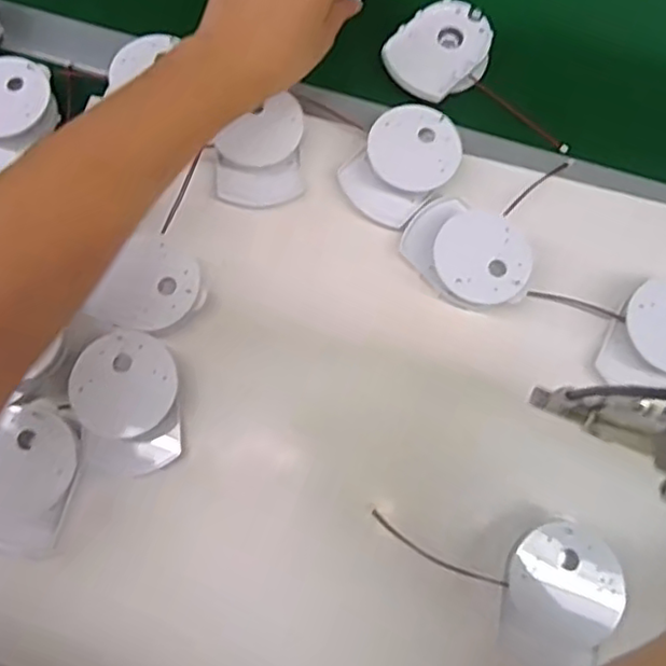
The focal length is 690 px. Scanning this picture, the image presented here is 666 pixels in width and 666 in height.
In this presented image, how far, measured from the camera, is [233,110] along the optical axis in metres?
0.388

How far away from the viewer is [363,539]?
1.514ft

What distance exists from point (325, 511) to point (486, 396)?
5.01 inches

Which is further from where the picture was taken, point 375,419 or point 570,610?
point 375,419

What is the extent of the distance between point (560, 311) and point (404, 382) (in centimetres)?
11.1

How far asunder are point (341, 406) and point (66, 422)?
0.173 metres

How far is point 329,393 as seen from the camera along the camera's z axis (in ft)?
1.541

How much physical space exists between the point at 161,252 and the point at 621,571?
1.082ft

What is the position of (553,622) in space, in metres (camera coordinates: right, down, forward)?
(0.124, 0.159, 0.421)

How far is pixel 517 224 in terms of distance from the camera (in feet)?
1.549

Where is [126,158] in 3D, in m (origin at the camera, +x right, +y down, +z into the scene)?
(-0.106, -0.091, 0.342)

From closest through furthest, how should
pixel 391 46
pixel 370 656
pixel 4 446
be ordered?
pixel 4 446 → pixel 370 656 → pixel 391 46

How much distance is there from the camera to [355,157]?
0.484m

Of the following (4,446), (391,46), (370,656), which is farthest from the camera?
(391,46)

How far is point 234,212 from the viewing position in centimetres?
46.8

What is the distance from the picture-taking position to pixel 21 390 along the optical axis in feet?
1.425

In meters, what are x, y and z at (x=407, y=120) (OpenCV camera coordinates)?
(0.052, -0.150, 0.465)

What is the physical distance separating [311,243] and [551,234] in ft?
0.540

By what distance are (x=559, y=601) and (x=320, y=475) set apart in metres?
0.155

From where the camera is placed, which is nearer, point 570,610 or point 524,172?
point 570,610

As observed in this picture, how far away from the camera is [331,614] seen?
0.454 meters

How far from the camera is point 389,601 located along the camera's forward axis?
17.86 inches
